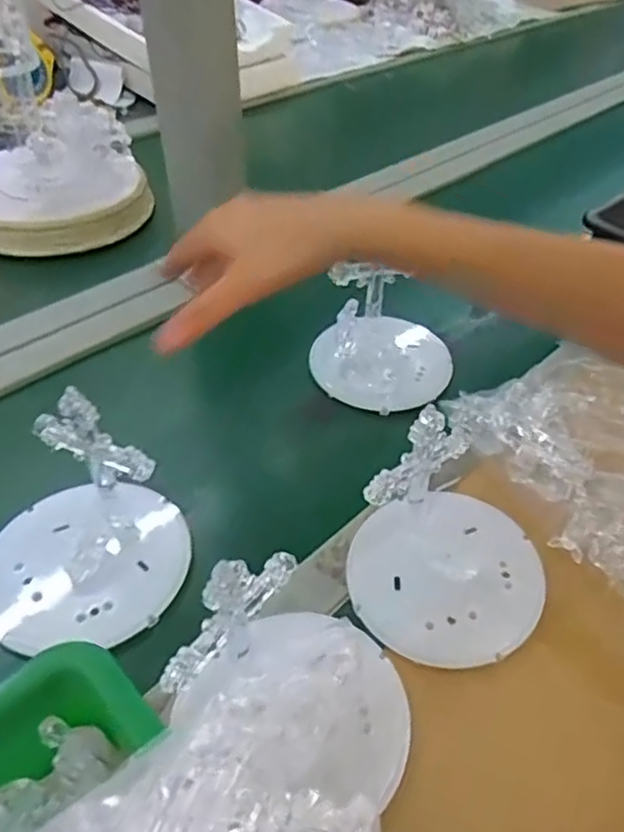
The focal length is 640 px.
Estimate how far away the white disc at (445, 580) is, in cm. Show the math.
Edges: (346, 580), (545, 580)
Real size: about 13.4 cm
Size in the image = 545 - 346 = 199 px
Depth = focal length * real size / size in the image = 640 * 13.4 / 199 = 43.1 cm
